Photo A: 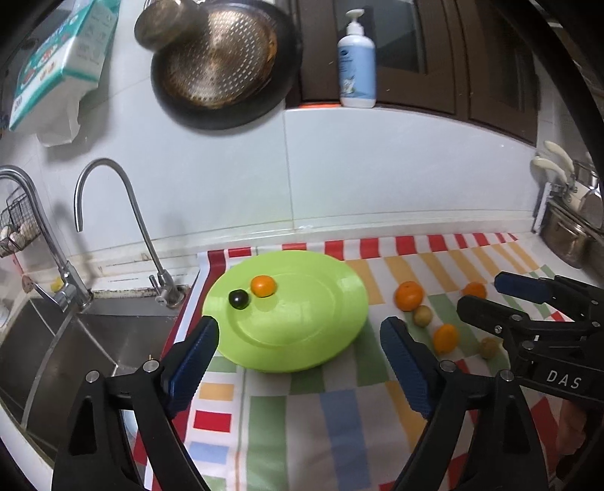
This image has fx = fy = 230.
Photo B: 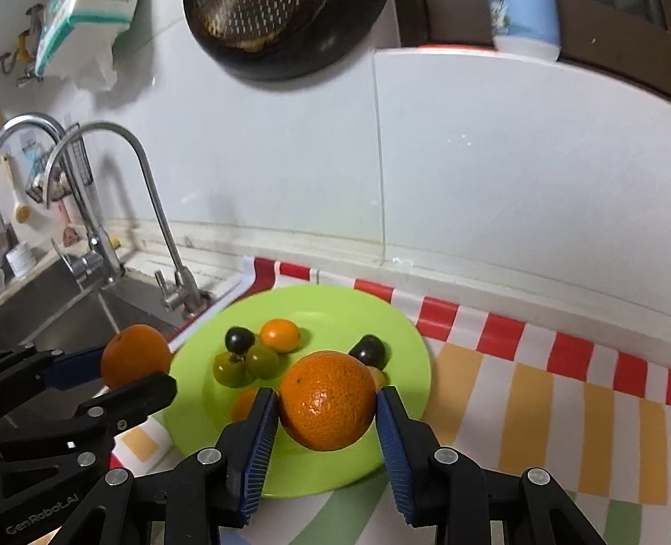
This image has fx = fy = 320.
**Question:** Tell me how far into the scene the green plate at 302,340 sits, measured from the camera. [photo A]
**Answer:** It's 25.7 cm away.

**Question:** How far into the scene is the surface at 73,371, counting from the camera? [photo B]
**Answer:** Looks like 12.4 cm.

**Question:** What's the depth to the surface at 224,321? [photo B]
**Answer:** Maybe 30.3 cm.

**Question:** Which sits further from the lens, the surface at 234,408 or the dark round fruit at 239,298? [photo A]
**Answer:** The dark round fruit at 239,298 is the more distant one.

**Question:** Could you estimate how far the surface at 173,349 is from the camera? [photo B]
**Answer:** The surface at 173,349 sits about 29.9 cm away.

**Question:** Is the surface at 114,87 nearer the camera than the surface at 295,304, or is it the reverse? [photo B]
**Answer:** It looks like the surface at 295,304 is nearer.

